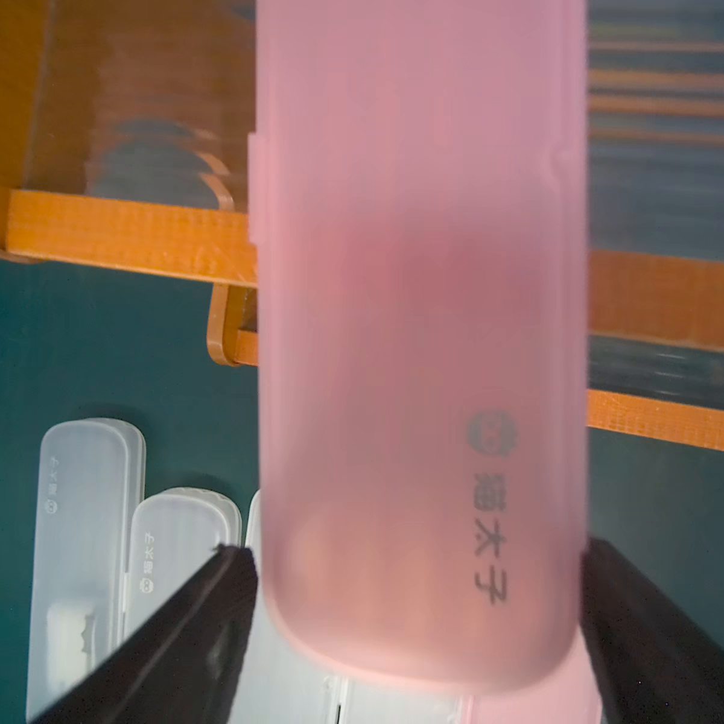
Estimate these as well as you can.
The Euclidean distance from the gripper fingertips to the pink pencil case at (419,172) is 8.6 centimetres.
